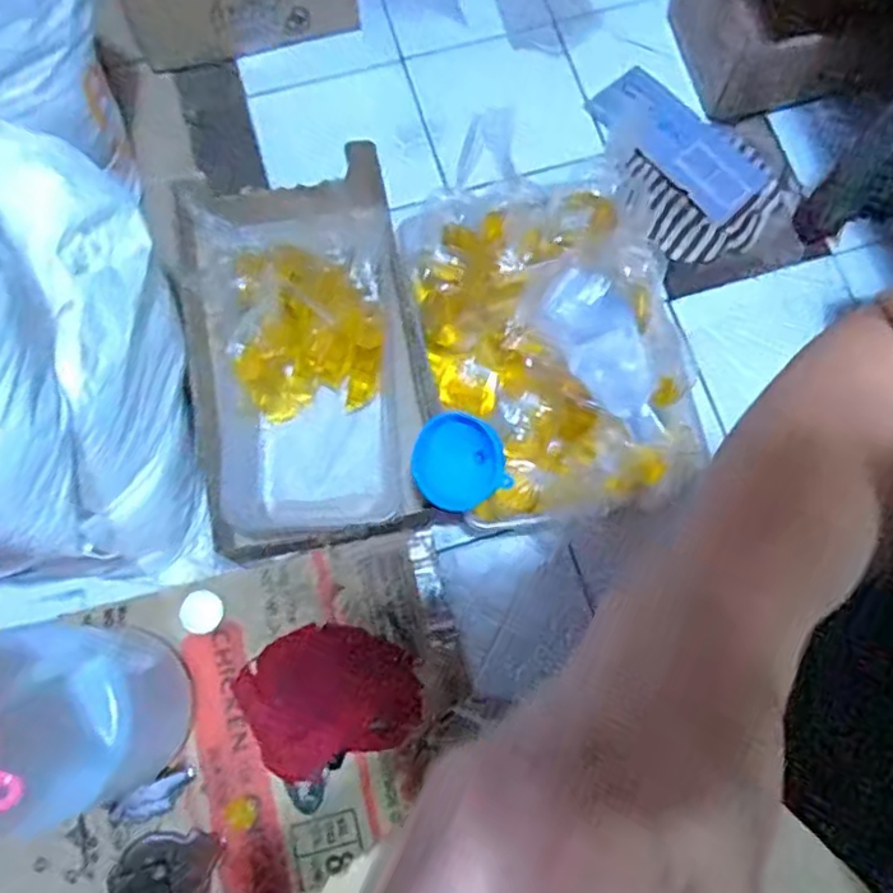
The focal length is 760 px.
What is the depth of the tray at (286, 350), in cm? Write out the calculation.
Edges: (267, 189), (340, 543)
Real span ≈ 36.9 cm
Span in pixels = √((340 − 267)² + (543 − 189)²) = 361 px
Depth = focal length × real span / span in pixels = 760 × 36.9 / 361 = 77.7 cm
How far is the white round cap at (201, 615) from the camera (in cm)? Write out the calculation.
Edges: (178, 612), (224, 612)
Real span ≈ 4.5 cm
Span in pixels = 224 − 178 = 46 px
Depth = focal length × real span / span in pixels = 760 × 4.5 / 46 = 74.3 cm
